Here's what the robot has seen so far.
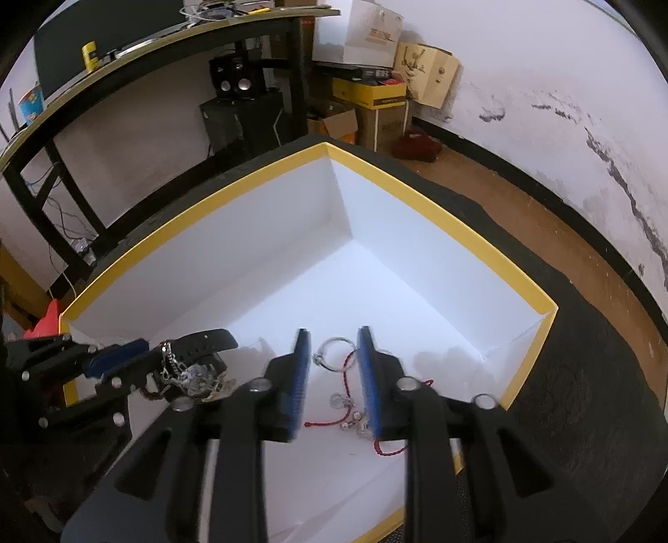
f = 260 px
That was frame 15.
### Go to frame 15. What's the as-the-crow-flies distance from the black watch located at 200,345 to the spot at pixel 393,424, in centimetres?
15.8

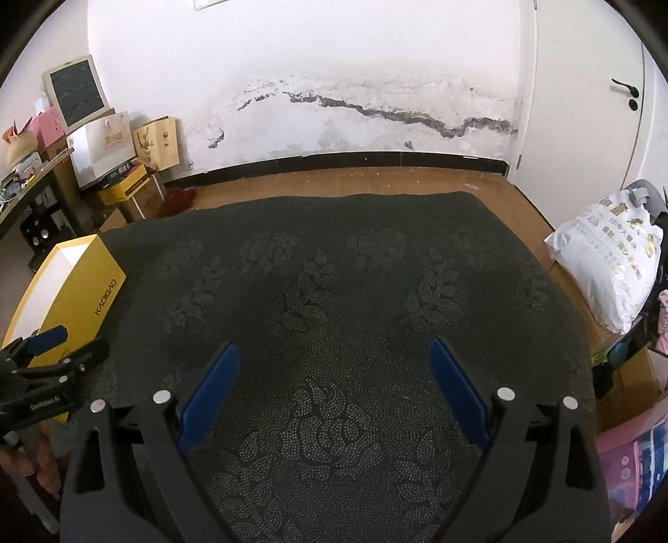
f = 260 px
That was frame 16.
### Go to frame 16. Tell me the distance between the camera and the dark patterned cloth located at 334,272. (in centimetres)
33.9

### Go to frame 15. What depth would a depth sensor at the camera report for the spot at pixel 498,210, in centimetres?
99.4

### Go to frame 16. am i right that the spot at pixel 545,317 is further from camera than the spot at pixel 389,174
No.

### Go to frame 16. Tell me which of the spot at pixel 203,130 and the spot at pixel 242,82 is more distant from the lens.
spot at pixel 203,130

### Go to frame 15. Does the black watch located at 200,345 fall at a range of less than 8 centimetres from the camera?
No.

